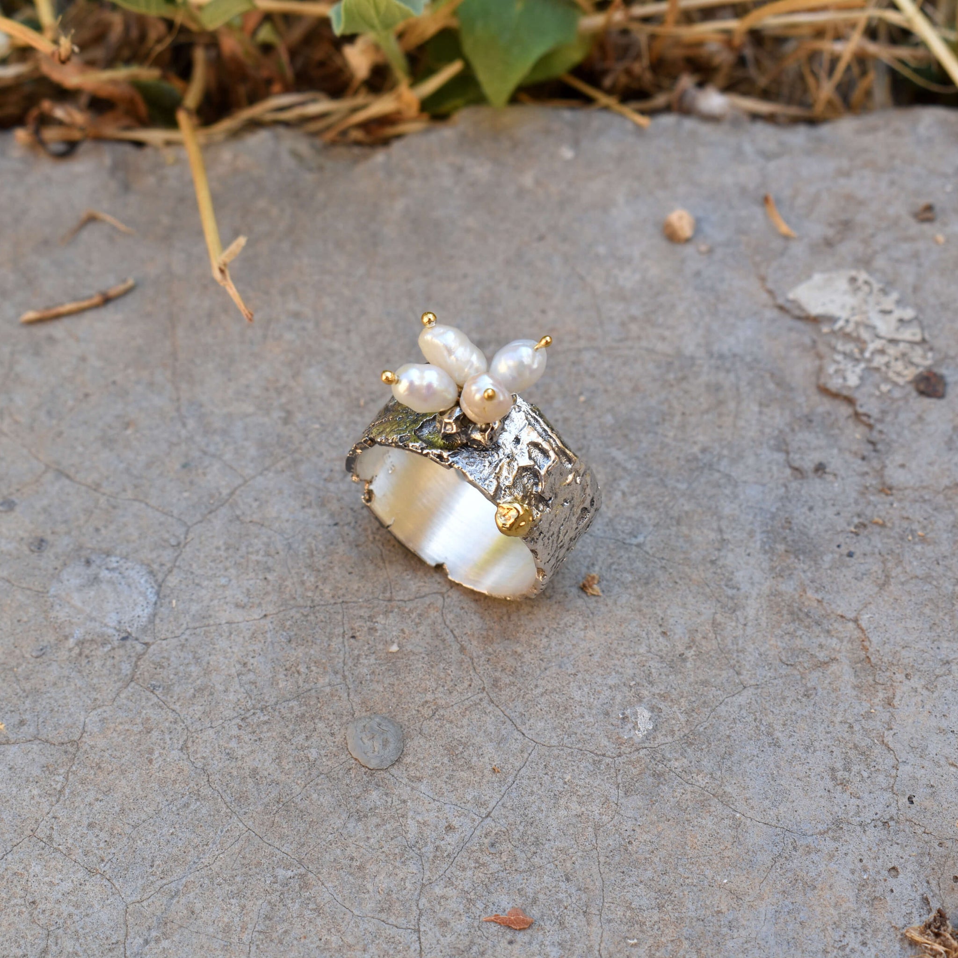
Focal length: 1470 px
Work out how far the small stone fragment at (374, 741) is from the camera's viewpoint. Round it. 13cm
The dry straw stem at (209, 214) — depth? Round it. 15cm
